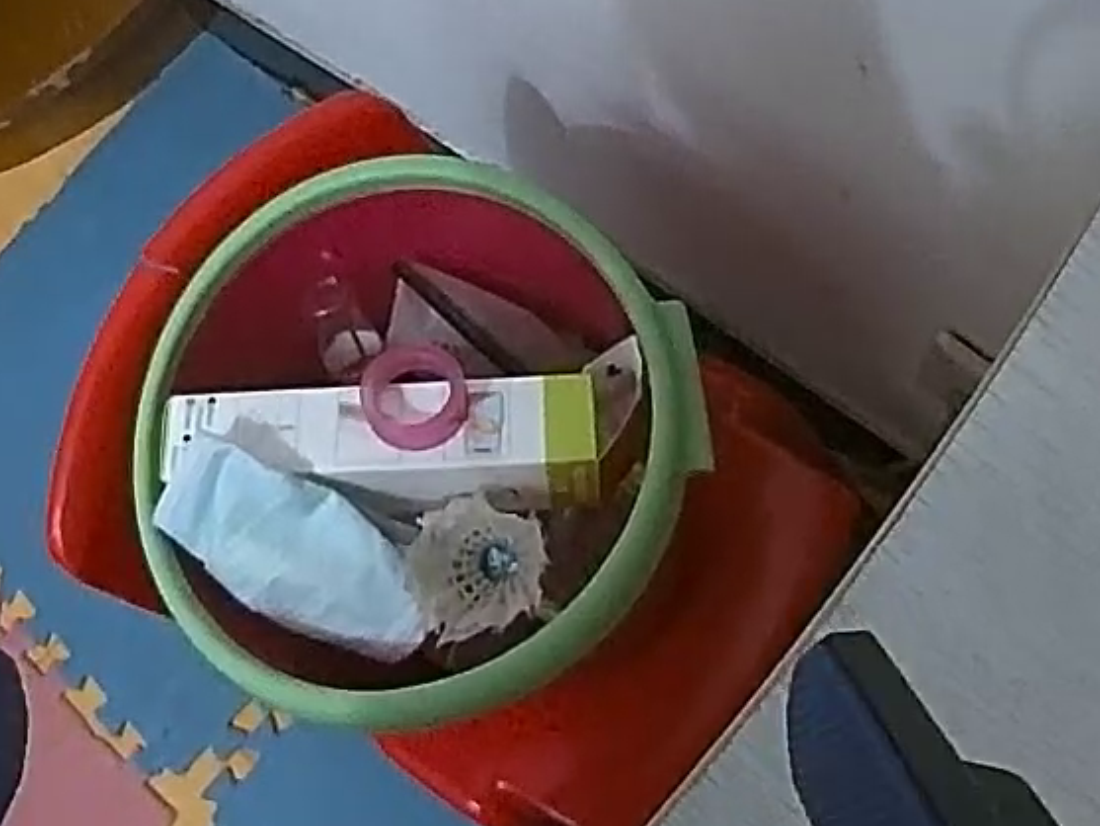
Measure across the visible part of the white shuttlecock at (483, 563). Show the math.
Actual span ≈ 6.0 cm
Opposite edges: (410, 588), (543, 544)
Span in the image = sqrt((543 - 410)^2 + (588 - 544)^2) = 140 px
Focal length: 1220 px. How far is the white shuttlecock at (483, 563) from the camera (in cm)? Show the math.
Depth = focal length * actual span / span in the image = 1220 * 6.0 / 140 = 52.3 cm
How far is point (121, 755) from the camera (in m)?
1.008
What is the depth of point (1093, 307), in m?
0.191
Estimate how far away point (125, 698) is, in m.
1.024
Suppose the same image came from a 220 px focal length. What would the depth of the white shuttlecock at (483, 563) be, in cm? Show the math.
Depth = focal length * actual span / span in the image = 220 * 6.0 / 140 = 9.4 cm
